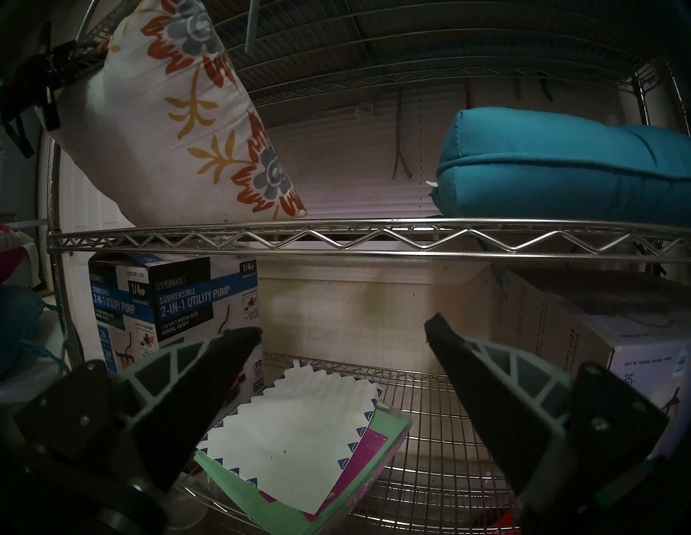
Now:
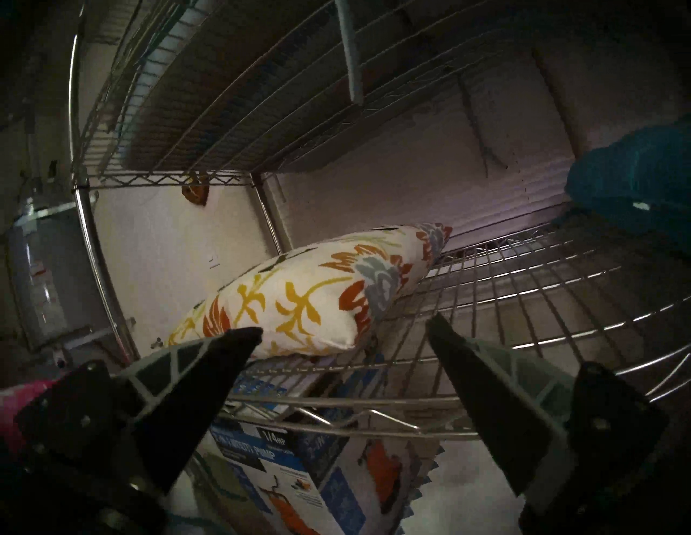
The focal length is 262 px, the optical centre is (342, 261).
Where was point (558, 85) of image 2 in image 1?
hidden
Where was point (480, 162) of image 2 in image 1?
[393, 166]
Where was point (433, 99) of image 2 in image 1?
[376, 103]
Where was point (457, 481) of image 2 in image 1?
[284, 398]
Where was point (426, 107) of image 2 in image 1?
[368, 107]
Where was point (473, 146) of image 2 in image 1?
[393, 151]
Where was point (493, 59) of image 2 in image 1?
[434, 87]
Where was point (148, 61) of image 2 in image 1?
out of view
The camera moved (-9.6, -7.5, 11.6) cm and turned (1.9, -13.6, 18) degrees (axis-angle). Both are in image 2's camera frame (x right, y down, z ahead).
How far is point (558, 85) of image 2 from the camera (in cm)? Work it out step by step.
Same point in image 1: hidden, so can't triangulate
Depth ≈ 43.9 cm
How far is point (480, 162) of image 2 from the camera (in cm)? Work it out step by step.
Same point in image 1: (393, 166)
Lens distortion: too large to triangulate
Depth ≈ 58.7 cm
